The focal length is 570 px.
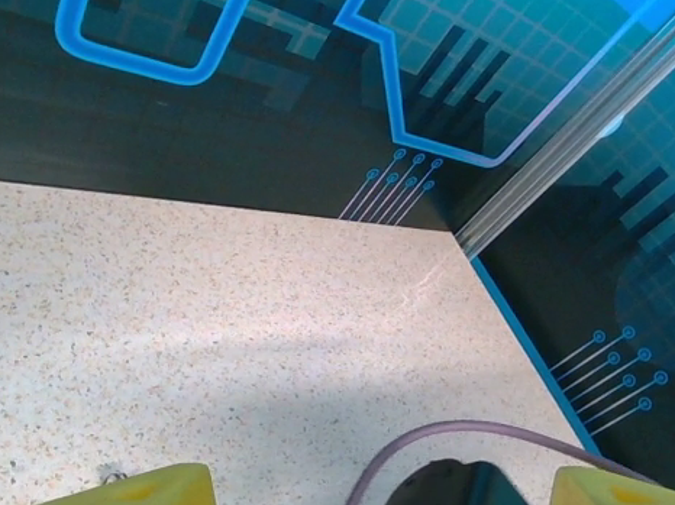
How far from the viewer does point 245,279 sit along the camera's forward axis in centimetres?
61.3

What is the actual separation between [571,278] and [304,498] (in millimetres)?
549

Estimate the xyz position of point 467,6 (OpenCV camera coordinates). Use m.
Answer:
(0.133, -0.252, 0.584)

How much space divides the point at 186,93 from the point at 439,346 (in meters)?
0.423

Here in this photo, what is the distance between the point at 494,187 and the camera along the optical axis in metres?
0.885

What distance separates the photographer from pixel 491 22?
61.3cm

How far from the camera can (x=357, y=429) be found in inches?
21.95

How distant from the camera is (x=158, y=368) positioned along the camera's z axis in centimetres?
48.7

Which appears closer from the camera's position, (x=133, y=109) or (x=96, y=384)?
(x=96, y=384)

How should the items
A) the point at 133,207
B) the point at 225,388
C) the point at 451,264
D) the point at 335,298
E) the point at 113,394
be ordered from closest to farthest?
the point at 113,394, the point at 225,388, the point at 133,207, the point at 335,298, the point at 451,264

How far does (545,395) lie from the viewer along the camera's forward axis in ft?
2.545

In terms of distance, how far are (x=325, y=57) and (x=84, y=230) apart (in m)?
0.283

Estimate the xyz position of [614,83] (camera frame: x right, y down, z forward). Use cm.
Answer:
(38.4, -23.5, 76.9)

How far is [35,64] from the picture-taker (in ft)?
1.523

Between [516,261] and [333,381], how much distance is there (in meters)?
0.454

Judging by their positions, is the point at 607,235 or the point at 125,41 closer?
the point at 125,41

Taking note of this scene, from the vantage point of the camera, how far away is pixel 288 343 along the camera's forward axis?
0.585 meters

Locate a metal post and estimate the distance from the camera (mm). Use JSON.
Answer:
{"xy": [635, 102], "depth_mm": 762}
